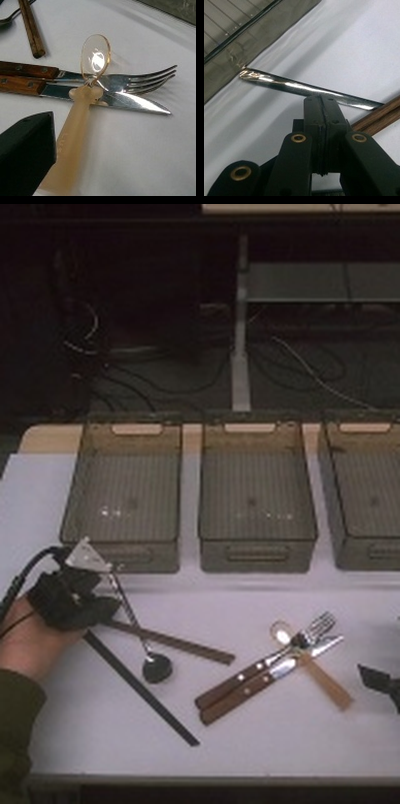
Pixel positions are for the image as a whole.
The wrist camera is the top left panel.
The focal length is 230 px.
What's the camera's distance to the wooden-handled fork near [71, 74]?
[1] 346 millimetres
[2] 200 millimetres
2

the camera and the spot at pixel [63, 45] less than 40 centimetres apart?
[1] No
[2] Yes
2

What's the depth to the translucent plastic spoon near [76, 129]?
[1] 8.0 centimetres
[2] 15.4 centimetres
2

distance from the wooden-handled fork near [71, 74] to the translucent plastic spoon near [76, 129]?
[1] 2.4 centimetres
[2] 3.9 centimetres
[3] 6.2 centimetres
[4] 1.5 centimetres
3

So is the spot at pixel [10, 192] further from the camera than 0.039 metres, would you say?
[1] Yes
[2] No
1

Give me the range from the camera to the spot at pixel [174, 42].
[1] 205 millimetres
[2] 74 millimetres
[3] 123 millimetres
1

